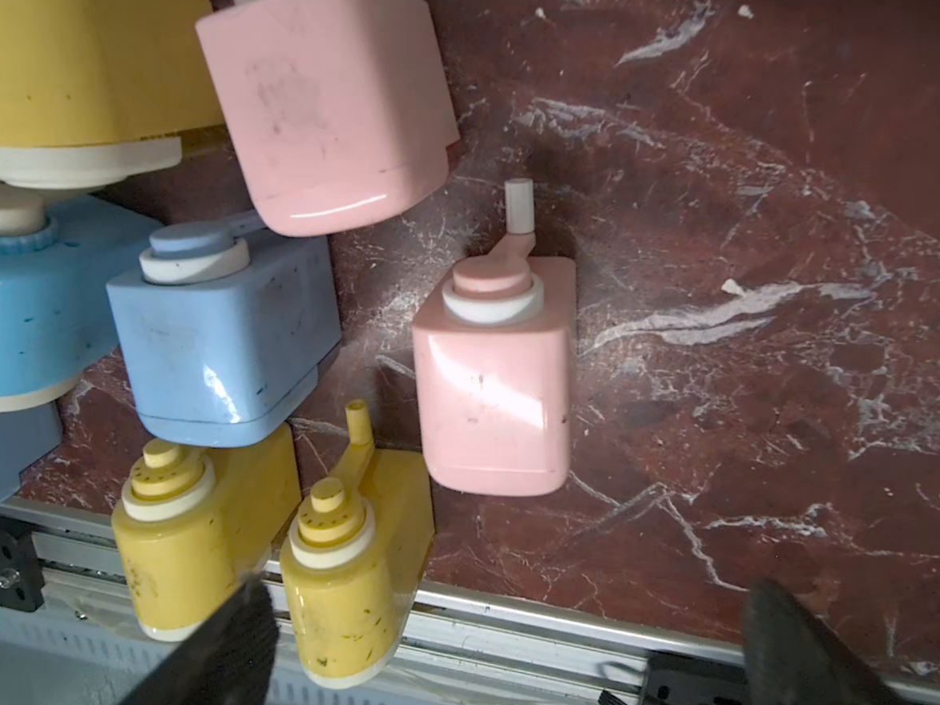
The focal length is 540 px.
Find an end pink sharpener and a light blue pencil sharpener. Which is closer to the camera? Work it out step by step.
End pink sharpener: pixel (323, 58), depth ≈ 15.1 cm
Light blue pencil sharpener: pixel (227, 299), depth ≈ 18.7 cm
Depths: 15.1 < 18.7
Closer: end pink sharpener
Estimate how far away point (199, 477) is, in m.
0.239
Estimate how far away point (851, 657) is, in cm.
7.5
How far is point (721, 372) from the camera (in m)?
0.249
